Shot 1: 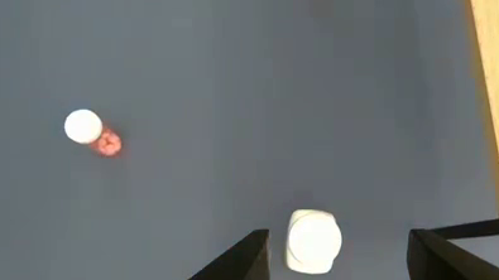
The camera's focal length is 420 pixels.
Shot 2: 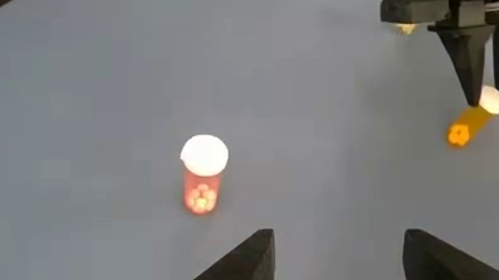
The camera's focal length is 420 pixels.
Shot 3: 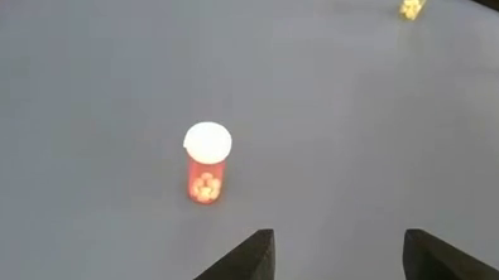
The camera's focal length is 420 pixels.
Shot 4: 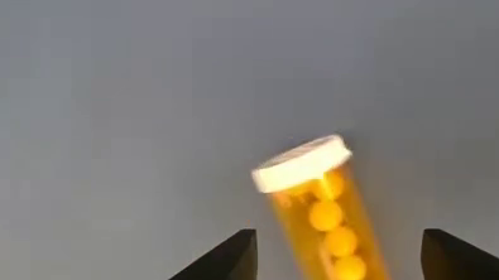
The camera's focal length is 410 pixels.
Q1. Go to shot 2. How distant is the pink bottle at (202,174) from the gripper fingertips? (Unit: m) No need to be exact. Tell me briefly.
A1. Something like 0.16 m.

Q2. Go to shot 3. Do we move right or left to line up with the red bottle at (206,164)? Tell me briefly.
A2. Looks like left.

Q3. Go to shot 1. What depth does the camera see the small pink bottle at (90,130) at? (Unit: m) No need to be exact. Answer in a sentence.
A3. The camera is 0.32 m from the small pink bottle at (90,130).

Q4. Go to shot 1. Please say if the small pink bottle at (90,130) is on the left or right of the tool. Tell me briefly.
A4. The small pink bottle at (90,130)? left.

